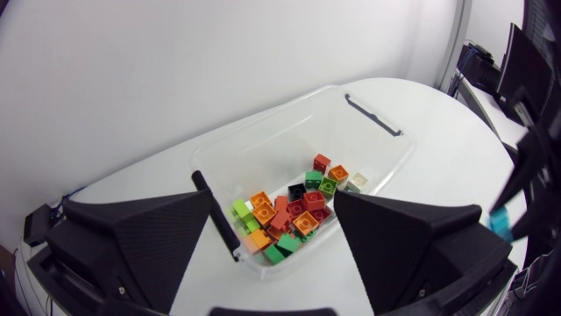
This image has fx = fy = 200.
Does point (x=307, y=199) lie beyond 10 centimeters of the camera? yes
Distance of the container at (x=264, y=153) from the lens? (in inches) It's about 12.7 inches away.
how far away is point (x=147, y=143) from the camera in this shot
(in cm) Looks like 47.4 centimeters.
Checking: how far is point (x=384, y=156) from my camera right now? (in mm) Somewhere near 297 millimeters.
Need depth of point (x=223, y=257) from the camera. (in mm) The camera is 310 millimeters from point (x=223, y=257).
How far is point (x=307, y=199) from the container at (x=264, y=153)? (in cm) Around 11.2 centimeters, point to point.
